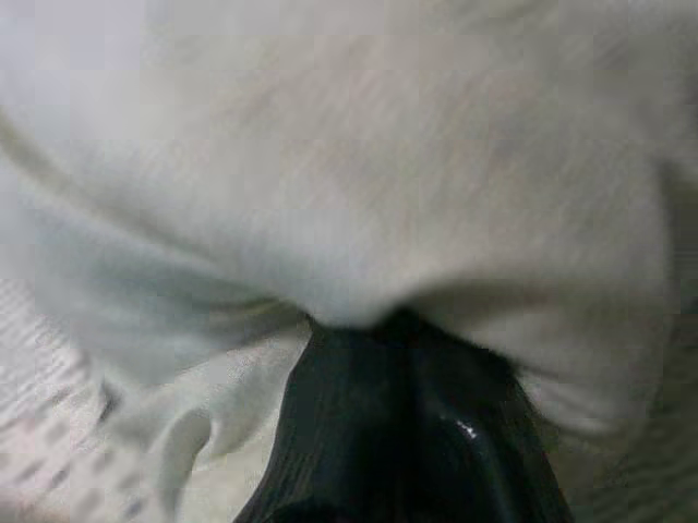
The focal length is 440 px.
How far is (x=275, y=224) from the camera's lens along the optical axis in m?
0.057

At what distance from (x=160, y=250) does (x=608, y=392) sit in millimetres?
71

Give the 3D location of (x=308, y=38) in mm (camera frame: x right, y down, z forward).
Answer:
(-6, -30, 61)

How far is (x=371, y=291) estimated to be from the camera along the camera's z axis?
5.8cm

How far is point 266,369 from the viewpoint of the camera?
96 mm

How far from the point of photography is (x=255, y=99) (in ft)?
0.199

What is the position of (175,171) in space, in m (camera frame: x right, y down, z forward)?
(-0.024, -0.012, 0.060)

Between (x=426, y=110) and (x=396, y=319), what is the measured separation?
0.028 metres

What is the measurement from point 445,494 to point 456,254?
31 millimetres

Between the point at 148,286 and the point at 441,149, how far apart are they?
0.194 feet

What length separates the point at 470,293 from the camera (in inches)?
2.25

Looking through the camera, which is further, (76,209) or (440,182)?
(76,209)

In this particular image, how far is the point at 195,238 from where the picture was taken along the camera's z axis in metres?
0.063

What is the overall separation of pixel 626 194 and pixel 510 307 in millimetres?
20

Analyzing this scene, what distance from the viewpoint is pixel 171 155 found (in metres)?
0.061

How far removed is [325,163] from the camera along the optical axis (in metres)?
0.057

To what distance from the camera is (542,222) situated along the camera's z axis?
55mm

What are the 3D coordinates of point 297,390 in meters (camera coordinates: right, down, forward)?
(-0.007, 0.018, 0.060)
